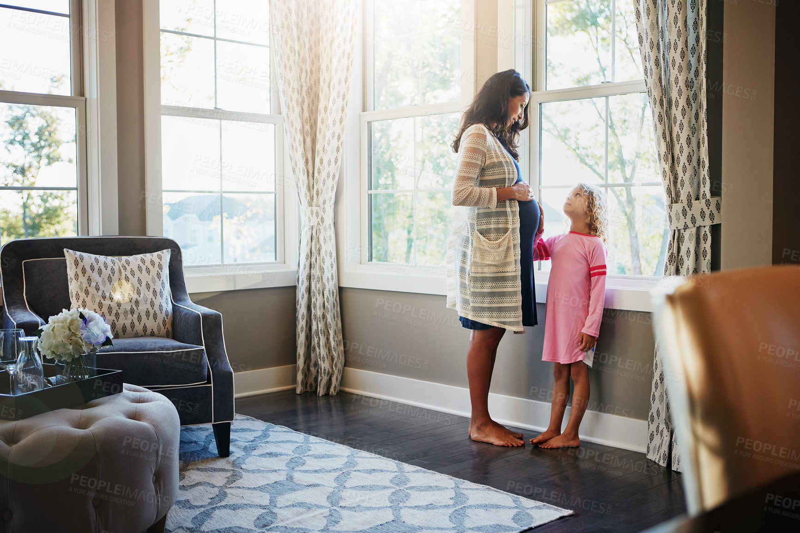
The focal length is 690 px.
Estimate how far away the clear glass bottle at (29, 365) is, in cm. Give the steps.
Edge pixels: (25, 336), (29, 392)
Physical size ≈ 18.3 cm
Apparent size = √((29 − 25)² + (392 − 336)²) = 56 px
Depth = focal length × physical size / apparent size = 690 × 18.3 / 56 = 225.5 cm
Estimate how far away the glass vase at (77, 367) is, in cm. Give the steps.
Edge pixels: (57, 384), (96, 372)
Physical size ≈ 13.7 cm
Apparent size = √((96 − 57)² + (384 − 372)²) = 41 px
Depth = focal length × physical size / apparent size = 690 × 13.7 / 41 = 230.6 cm
